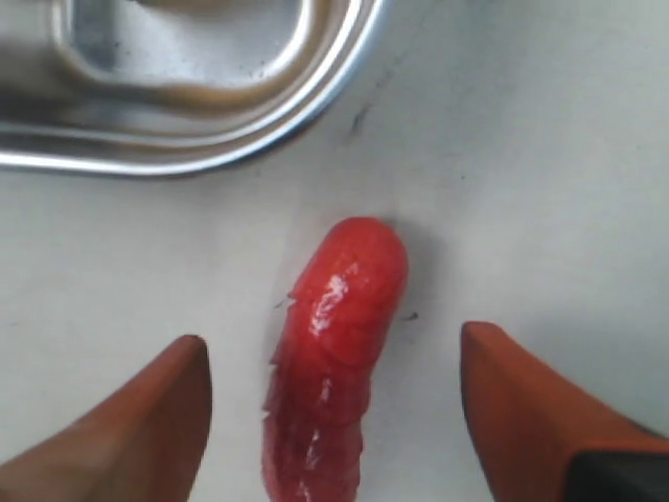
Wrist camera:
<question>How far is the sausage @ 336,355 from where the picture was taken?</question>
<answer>0.127 m.</answer>
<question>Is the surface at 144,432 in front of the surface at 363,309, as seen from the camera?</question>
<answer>Yep.</answer>
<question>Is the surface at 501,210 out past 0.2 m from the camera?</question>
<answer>Nope.</answer>
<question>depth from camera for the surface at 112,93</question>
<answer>0.138 m.</answer>
